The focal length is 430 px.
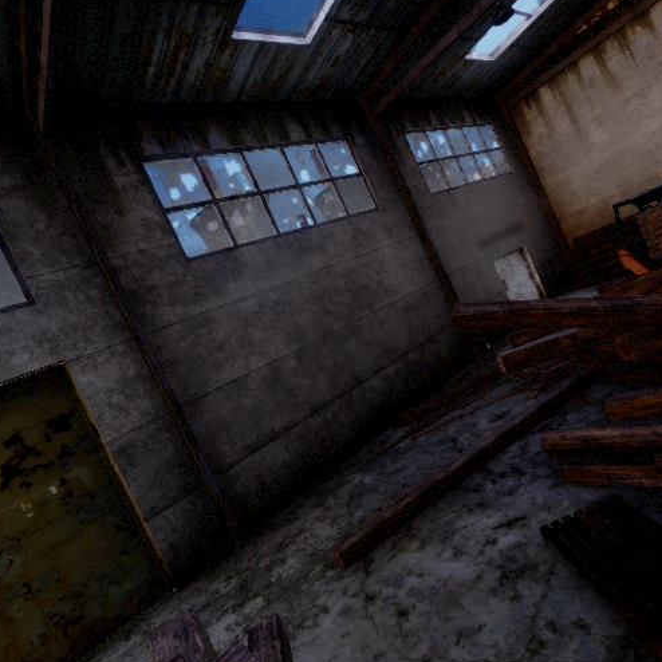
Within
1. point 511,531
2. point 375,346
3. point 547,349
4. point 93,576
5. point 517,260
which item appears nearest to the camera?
point 511,531

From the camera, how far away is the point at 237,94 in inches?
362

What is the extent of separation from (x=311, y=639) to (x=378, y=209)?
9.57 meters

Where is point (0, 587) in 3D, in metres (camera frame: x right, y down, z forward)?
(-4.27, 3.32, 5.55)

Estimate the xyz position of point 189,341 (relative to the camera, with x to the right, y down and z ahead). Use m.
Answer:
(-2.47, 0.18, 7.52)

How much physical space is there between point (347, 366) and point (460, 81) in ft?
35.2

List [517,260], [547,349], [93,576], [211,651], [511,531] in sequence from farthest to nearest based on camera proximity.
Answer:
[517,260], [93,576], [547,349], [511,531], [211,651]

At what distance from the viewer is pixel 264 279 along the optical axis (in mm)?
8707

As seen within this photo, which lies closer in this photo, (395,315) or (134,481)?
(134,481)

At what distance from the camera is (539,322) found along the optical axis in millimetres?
4374

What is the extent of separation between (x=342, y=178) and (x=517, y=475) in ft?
26.5

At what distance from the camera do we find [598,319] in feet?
13.6

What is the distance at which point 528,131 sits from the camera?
54.2 ft

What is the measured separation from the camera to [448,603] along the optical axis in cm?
389

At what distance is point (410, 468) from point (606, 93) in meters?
14.9

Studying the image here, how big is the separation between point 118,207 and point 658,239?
1020 centimetres

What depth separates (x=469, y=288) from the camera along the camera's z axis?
41.8 ft

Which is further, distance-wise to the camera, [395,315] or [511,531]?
[395,315]

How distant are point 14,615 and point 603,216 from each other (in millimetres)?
19101

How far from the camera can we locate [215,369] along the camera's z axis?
767 cm

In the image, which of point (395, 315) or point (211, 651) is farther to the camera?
point (395, 315)

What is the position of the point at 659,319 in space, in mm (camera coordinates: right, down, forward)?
(3024, -104, 3921)

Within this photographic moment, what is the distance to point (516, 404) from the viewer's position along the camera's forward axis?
302 inches
